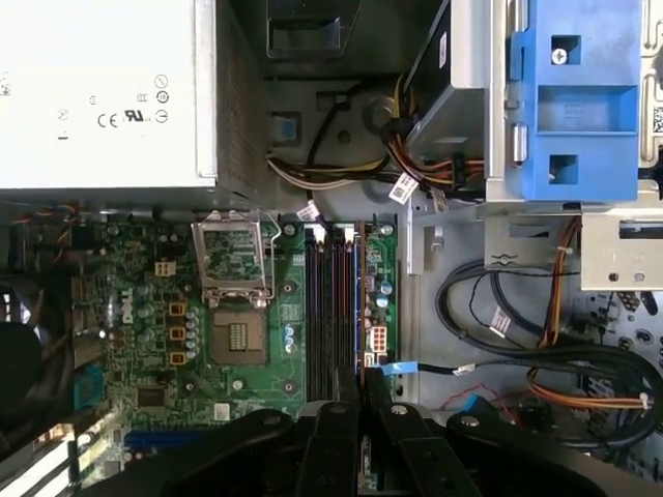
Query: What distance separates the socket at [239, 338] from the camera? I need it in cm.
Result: 30.6
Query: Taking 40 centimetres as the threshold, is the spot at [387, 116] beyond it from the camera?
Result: No
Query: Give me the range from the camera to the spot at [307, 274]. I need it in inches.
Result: 11.7
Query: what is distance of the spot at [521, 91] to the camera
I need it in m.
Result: 0.156
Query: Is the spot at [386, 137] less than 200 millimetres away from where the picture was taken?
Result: No
